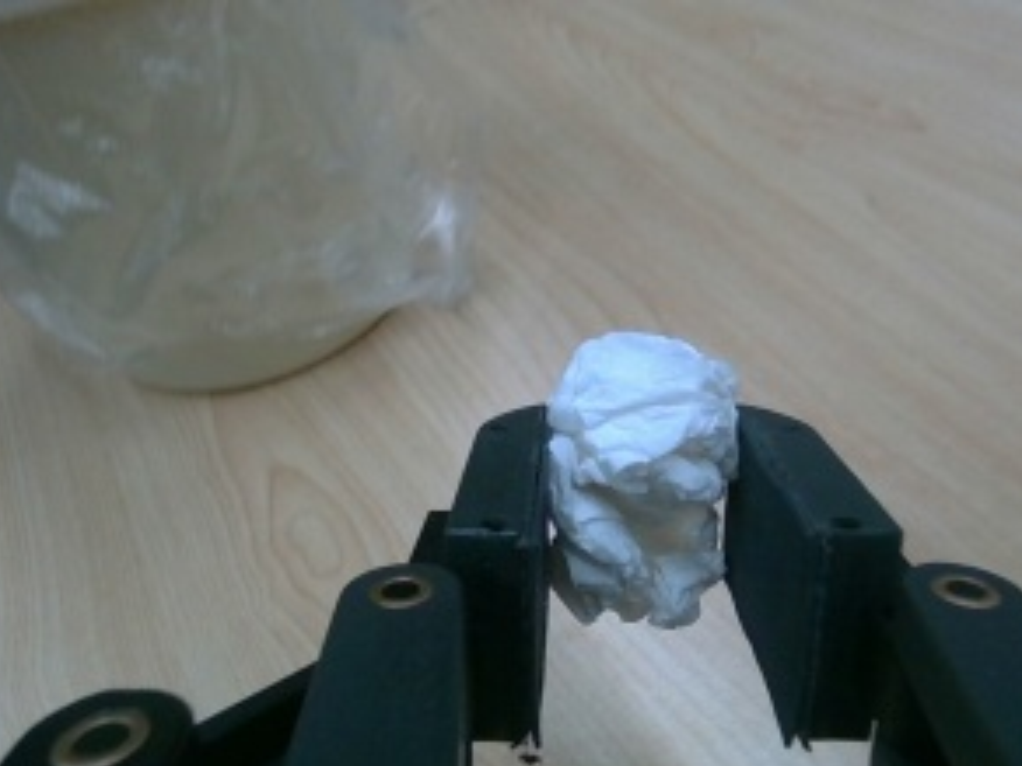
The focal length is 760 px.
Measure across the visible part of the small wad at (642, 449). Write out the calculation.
Physical size ≈ 3.8 cm
Opposite edges: (642, 334), (642, 617)
Size in the image = 617 - 334 = 283 px
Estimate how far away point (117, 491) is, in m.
0.24
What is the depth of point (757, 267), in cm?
26.8
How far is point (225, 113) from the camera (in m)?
0.19
